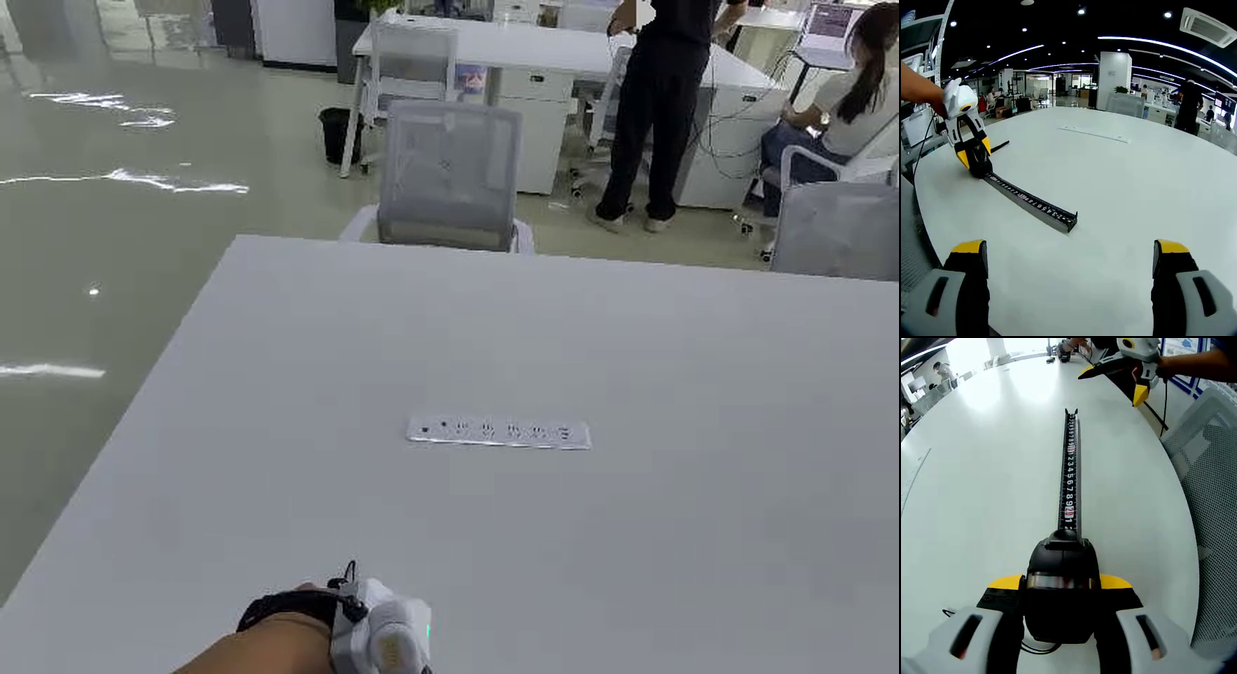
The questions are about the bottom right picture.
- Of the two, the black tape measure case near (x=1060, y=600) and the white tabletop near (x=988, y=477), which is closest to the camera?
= black tape measure case
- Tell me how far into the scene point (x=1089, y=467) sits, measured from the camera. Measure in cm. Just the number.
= 20.2
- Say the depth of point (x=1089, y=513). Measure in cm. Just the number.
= 17.3
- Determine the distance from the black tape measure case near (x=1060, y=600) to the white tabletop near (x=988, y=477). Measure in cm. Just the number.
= 20.0
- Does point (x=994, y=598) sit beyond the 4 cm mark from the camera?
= Yes
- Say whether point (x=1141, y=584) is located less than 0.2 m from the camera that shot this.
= Yes
